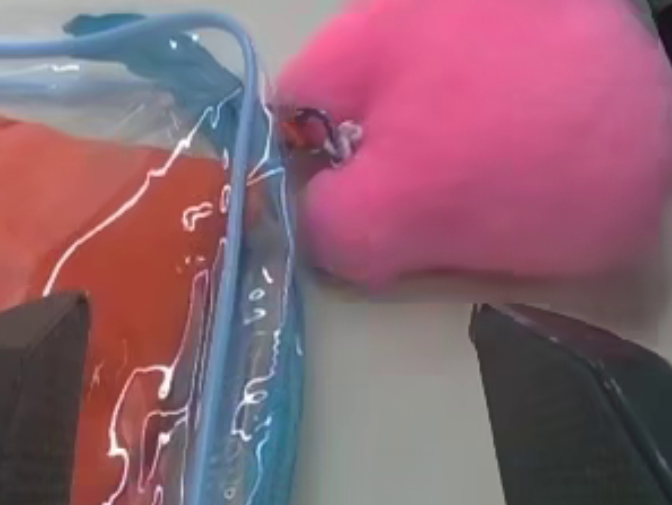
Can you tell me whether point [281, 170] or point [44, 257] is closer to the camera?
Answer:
Point [44, 257]
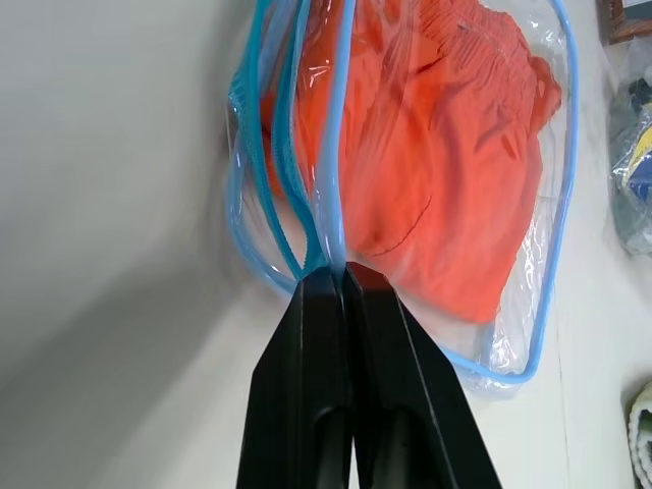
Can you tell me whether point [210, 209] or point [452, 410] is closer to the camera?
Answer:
Point [452, 410]
